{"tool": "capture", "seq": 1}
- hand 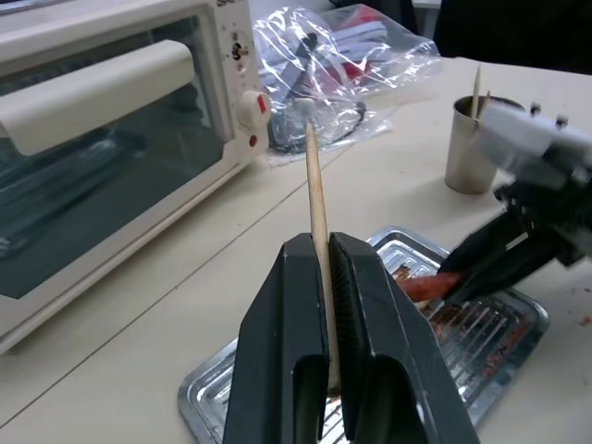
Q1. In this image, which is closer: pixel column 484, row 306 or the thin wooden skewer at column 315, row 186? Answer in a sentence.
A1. Weighing pixel column 484, row 306 against the thin wooden skewer at column 315, row 186 for camera distance, the nearer is the thin wooden skewer at column 315, row 186.

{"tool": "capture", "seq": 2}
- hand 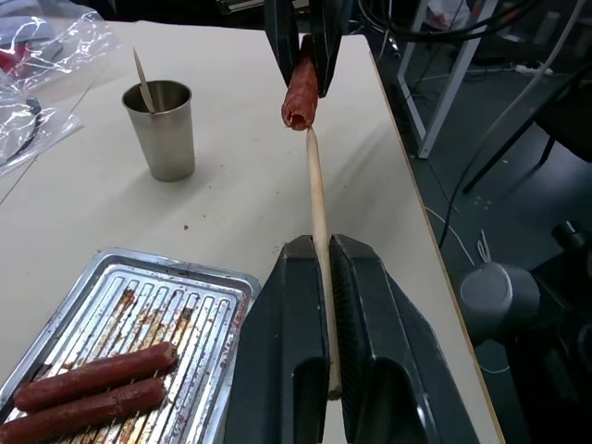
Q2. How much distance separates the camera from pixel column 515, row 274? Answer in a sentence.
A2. The camera is separated from pixel column 515, row 274 by 44.8 centimeters.

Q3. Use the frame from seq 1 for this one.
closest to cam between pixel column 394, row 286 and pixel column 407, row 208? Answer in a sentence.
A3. For pixel column 394, row 286 versus pixel column 407, row 208, closer to the camera is pixel column 394, row 286.

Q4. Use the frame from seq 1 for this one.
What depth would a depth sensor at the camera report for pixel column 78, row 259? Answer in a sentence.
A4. Measured from the camera, pixel column 78, row 259 is 28.6 centimeters away.

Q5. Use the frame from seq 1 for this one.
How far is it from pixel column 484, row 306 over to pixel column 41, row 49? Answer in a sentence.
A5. Taking depth into account, pixel column 484, row 306 and pixel column 41, row 49 are 34.0 centimeters apart.

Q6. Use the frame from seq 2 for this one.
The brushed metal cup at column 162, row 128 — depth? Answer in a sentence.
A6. The photo places the brushed metal cup at column 162, row 128 at a depth of 33.9 centimeters.

